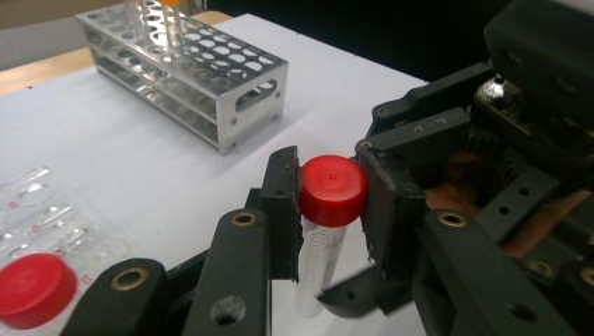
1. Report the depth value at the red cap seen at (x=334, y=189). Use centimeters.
Approximately 9.7 cm.
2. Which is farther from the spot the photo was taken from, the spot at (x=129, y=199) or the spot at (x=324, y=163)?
The spot at (x=129, y=199) is the more distant one.
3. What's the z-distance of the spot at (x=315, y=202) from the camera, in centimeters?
I'd say 9.5 cm.
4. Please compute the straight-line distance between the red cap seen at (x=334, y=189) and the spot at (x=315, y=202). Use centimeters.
It comes to 0.7 cm.
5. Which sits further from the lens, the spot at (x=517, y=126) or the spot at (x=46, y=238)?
Farther: the spot at (x=46, y=238)
